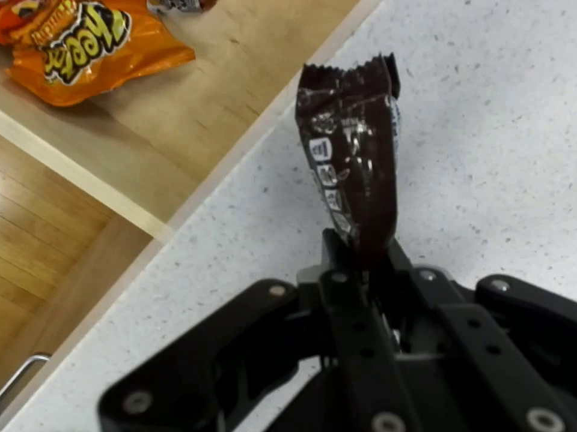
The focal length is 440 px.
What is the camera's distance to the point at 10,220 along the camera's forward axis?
115.0 centimetres

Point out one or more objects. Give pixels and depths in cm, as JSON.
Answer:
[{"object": "brown-wrapped snack bar", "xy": [355, 156], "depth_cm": 12.6}]

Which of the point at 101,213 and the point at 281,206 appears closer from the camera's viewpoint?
the point at 281,206

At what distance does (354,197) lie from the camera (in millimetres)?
130

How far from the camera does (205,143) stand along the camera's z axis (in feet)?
1.117

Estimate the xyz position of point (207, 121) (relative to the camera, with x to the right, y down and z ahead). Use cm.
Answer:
(-6.2, -7.2, 33.3)

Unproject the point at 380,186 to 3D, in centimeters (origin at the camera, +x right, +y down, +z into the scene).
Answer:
(2.7, -0.9, 12.9)

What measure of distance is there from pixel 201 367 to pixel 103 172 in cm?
19.9

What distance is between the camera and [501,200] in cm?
21.0

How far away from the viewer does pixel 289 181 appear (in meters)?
0.200

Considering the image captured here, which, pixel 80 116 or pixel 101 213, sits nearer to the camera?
pixel 80 116

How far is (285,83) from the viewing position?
0.323 meters

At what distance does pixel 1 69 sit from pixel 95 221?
0.975m

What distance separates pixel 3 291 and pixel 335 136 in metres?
1.416

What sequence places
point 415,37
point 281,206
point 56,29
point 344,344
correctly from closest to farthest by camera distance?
point 344,344, point 415,37, point 281,206, point 56,29

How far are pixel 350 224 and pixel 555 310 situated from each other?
0.187 ft

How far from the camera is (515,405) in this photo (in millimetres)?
75

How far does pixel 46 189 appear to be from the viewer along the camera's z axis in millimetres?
1116
